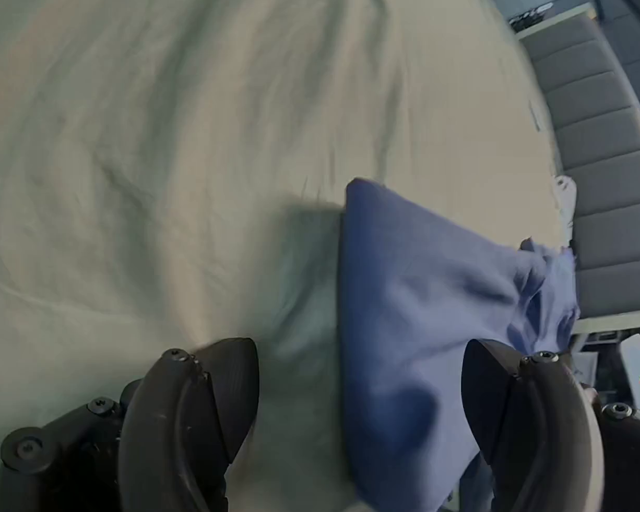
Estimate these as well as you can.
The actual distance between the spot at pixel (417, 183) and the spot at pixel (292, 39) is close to 107 millimeters.
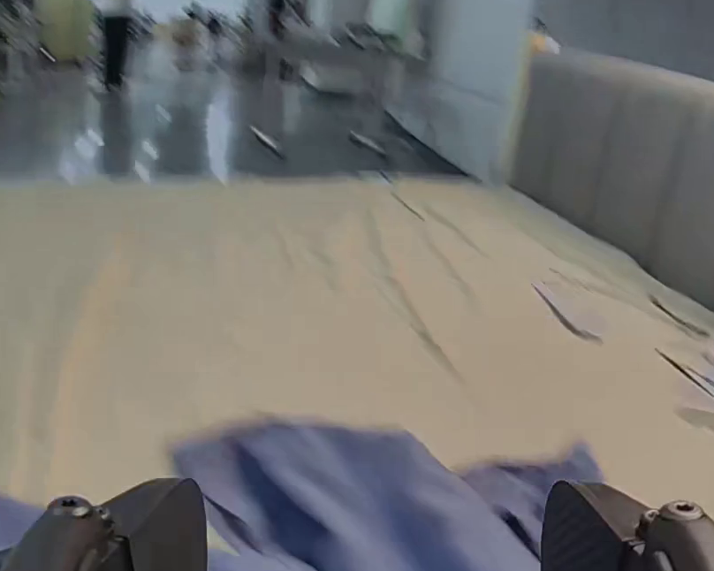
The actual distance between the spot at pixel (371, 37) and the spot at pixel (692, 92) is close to 3041 millimeters.
